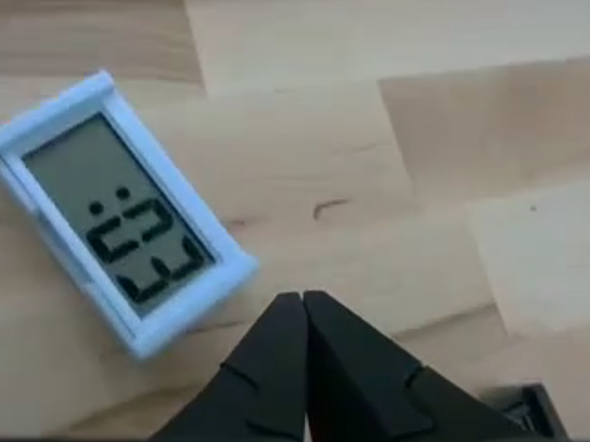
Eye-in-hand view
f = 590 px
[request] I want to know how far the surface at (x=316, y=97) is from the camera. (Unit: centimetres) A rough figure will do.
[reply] About 18 centimetres.
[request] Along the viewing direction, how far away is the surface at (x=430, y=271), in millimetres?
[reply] 172 millimetres or so.
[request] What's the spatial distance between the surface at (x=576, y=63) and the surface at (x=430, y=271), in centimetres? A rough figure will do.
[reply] ~10 centimetres
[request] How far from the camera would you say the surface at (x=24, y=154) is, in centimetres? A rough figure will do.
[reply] Looks like 13 centimetres.
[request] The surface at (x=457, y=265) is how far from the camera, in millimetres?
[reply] Around 176 millimetres.
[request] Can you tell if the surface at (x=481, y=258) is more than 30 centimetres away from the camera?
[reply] Nope
